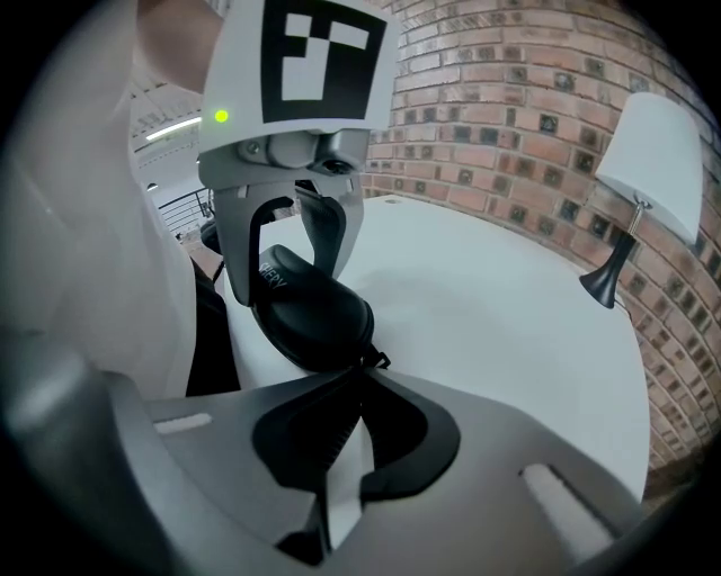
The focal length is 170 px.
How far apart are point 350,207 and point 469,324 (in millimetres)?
166

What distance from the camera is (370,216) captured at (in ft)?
1.36

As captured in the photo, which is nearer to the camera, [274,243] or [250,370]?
[250,370]

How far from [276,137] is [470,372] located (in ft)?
0.70

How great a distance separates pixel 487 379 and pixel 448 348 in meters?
0.04

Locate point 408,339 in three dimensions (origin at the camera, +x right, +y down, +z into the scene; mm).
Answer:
(43, 49, 152)

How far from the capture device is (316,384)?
3.23 inches

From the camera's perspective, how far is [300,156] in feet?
0.28

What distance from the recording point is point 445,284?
0.21 metres

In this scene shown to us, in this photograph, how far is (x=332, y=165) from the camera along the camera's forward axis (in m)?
0.10

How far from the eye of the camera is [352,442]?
91 mm

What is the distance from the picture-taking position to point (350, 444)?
9.0cm

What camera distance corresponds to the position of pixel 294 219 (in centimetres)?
41.7

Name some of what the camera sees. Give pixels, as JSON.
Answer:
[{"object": "case", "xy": [311, 315]}, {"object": "lamp", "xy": [647, 169]}, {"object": "brick wall", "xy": [508, 114]}]

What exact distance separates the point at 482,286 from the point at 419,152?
0.51m

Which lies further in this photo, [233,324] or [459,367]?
[233,324]

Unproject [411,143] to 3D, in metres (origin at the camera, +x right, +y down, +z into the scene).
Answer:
(0.165, -0.478, 0.463)

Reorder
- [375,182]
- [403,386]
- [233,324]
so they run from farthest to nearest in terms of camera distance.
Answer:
[375,182]
[233,324]
[403,386]
